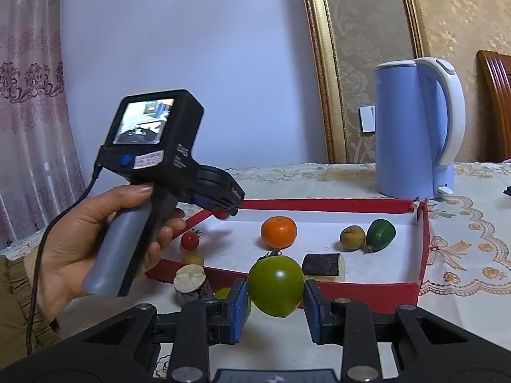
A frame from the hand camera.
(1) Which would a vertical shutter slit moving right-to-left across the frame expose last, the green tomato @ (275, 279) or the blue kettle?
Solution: the green tomato
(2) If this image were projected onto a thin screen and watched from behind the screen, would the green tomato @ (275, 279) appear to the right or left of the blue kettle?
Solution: right
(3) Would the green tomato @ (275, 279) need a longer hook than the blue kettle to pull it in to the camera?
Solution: no
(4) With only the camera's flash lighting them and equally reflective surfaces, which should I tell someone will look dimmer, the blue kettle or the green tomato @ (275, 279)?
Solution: the blue kettle
